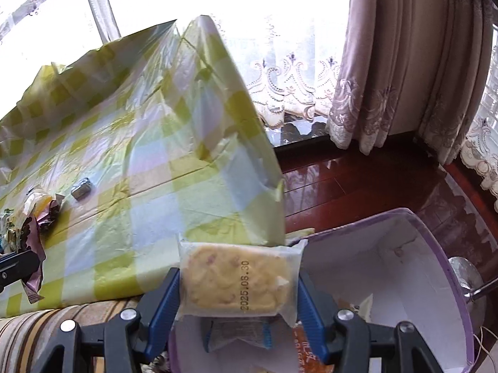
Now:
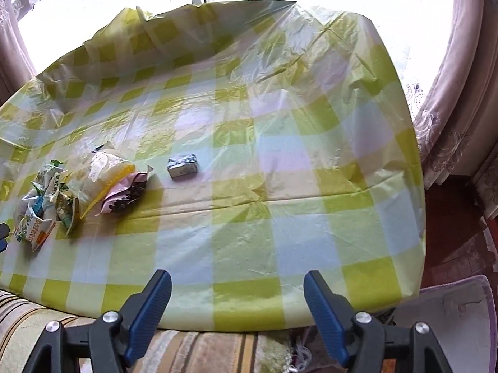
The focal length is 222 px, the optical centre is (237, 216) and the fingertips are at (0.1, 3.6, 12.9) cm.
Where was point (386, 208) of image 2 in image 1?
[228, 170]
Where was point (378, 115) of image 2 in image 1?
[212, 94]
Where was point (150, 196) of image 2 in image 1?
[63, 216]
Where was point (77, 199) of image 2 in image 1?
[18, 230]
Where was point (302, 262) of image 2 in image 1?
[152, 235]
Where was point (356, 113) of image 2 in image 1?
[200, 102]
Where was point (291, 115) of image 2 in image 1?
[159, 123]
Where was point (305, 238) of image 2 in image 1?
[155, 216]
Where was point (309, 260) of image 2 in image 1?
[157, 232]
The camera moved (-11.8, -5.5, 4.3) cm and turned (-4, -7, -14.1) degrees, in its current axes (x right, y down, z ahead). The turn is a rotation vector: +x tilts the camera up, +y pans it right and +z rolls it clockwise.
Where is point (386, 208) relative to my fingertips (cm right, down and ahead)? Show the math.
Match in image 1: (228, 170)
Lens distortion: too large to triangulate
Depth ≈ 19.0 cm
Right of the camera ≈ 15.1 cm
Down from the camera ≈ -0.8 cm
From the fingertips = (right, down, depth) − fingertips = (15.1, -0.8, 19.0) − (0.1, 3.6, 12.9) = (15.0, -4.4, 6.1) cm
Between the fingers? no
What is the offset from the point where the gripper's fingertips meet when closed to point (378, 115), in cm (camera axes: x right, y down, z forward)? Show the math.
Match in image 1: (212, 94)
Lens distortion: too large to triangulate
Depth ≈ 19.0 cm
Right of the camera ≈ 15.6 cm
Down from the camera ≈ -11.2 cm
From the fingertips = (right, down, depth) − fingertips = (15.6, -11.2, 19.0) − (0.1, 3.6, 12.9) = (15.5, -14.8, 6.1) cm
Between the fingers? no
